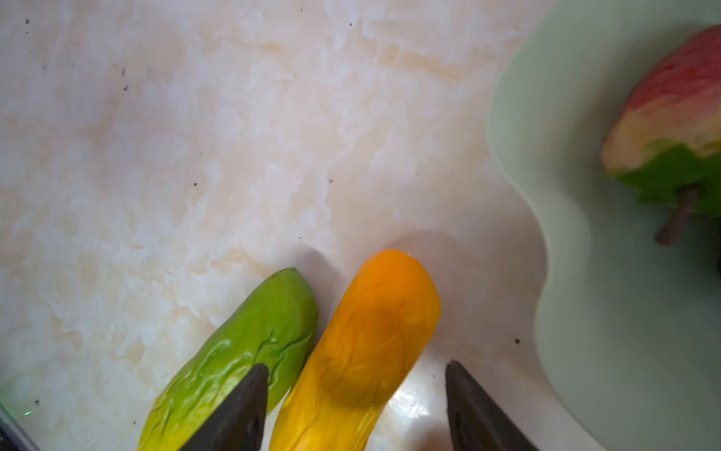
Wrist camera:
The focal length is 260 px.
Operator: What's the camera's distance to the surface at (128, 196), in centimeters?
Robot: 19.4 centimeters
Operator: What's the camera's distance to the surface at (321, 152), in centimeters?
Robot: 16.0 centimeters
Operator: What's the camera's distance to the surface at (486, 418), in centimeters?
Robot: 6.8 centimeters
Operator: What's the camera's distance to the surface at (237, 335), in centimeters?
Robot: 12.5 centimeters
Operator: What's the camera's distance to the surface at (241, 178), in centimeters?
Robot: 17.2 centimeters
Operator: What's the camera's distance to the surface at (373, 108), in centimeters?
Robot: 15.4 centimeters
